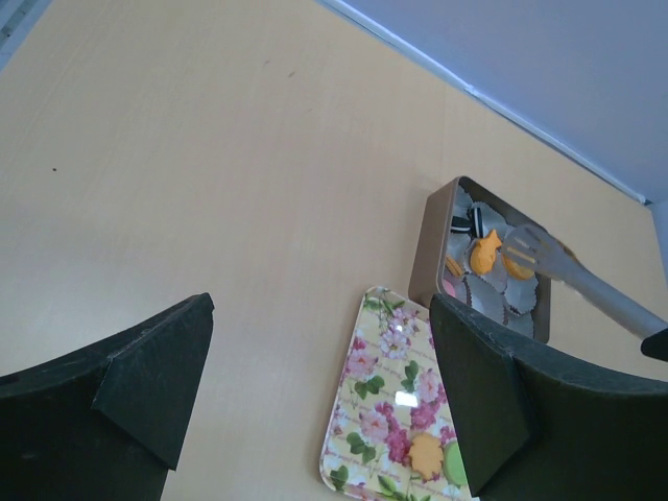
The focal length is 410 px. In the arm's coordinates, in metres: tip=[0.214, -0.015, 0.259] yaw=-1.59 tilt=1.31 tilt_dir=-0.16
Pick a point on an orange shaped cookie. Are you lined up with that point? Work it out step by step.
Orange shaped cookie: pixel (483, 256)
Where the gripper would land if lowered straight down: (201, 370)
Gap right in the picture ~ 0.338 m
Gap up in the picture ~ 0.160 m
Picture right, in the arm's axes = (cos(yaw), sin(yaw)) = (cos(-1.59), sin(-1.59)) = (-0.019, -1.000)
Picture up, in the arm's axes = (-sin(yaw), cos(yaw)) = (1.000, -0.019)
Move = gap right * picture right + gap up * picture up = 0.338 * (-0.019, -1.000) + 0.160 * (1.000, -0.019) = (0.154, -0.341) m
Target = tip + move = (0.214, -0.015) + (0.154, -0.341) = (0.368, -0.356) m
Length of the move = sqrt(0.154**2 + (-0.341)**2) = 0.374 m
Lined up (within 0.02 m)? 0.374 >= 0.02, so no
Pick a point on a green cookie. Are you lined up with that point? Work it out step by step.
Green cookie: pixel (453, 464)
Where the gripper would land if lowered straight down: (201, 370)
Gap right in the picture ~ 0.270 m
Gap up in the picture ~ -0.087 m
Picture right, in the arm's axes = (cos(yaw), sin(yaw)) = (cos(-1.59), sin(-1.59)) = (-0.019, -1.000)
Picture up, in the arm's axes = (-sin(yaw), cos(yaw)) = (1.000, -0.019)
Move = gap right * picture right + gap up * picture up = 0.270 * (-0.019, -1.000) + (-0.087) * (1.000, -0.019) = (-0.092, -0.268) m
Target = tip + move = (0.214, -0.015) + (-0.092, -0.268) = (0.122, -0.283) m
Length of the move = sqrt((-0.092)**2 + (-0.268)**2) = 0.283 m
Lined up (within 0.02 m)? 0.283 >= 0.02, so no
